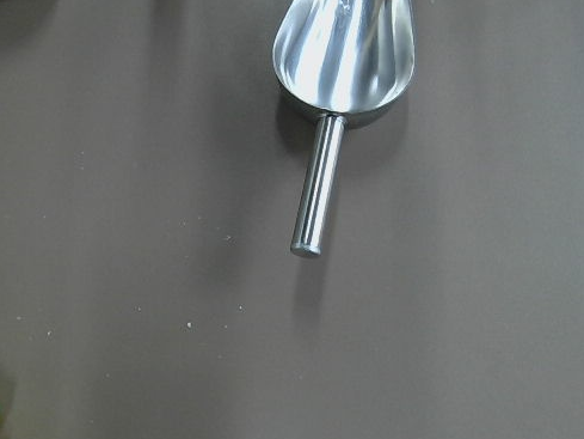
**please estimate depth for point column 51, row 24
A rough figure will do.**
Roughly 42 centimetres.

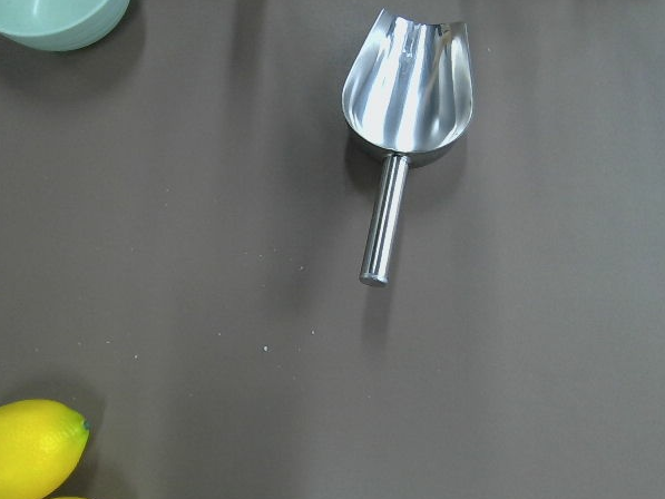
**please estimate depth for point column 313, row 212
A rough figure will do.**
Roughly 40 centimetres.

